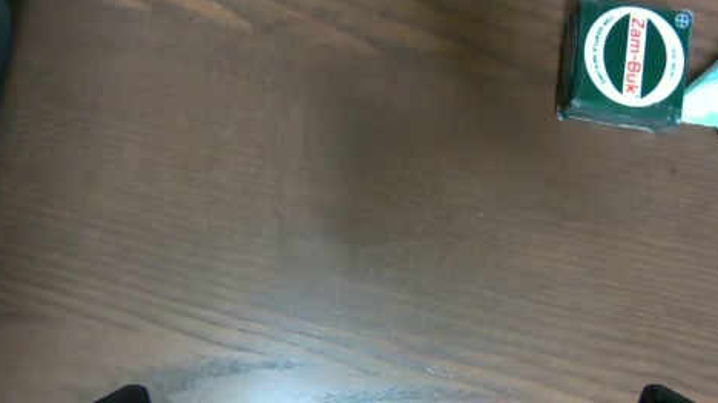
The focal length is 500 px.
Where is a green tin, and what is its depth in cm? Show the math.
Position in the image: (625, 48)
Edge pixels: (564, 54), (686, 70)
Apparent span = √((686 - 564)² + (70 - 54)²) = 123 px
True span ≈ 6.4 cm
Depth = focal length × true span / apparent span = 500 × 6.4 / 123 = 26.0 cm
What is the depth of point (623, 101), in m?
0.27
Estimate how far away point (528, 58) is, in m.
0.29
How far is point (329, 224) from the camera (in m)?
0.28
